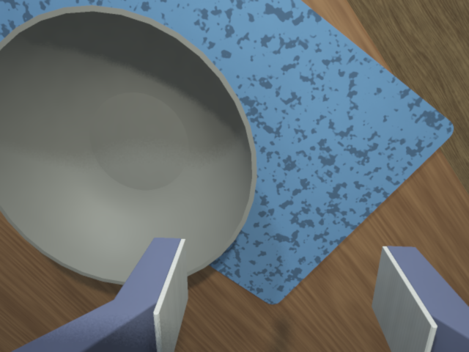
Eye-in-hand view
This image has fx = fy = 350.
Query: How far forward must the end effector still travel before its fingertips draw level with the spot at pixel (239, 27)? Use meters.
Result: Estimated 0.160 meters.
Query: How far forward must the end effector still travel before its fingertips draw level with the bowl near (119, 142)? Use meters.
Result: Estimated 0.163 meters.
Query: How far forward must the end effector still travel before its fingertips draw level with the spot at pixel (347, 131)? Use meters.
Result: Estimated 0.158 meters.
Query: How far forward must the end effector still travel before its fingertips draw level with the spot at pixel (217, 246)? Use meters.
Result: Estimated 0.115 meters.
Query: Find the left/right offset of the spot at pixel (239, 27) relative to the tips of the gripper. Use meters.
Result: Approximately 0.020 meters to the left.
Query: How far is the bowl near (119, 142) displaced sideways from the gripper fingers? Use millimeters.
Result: Roughly 114 millimeters to the left for the bowl near (119, 142).
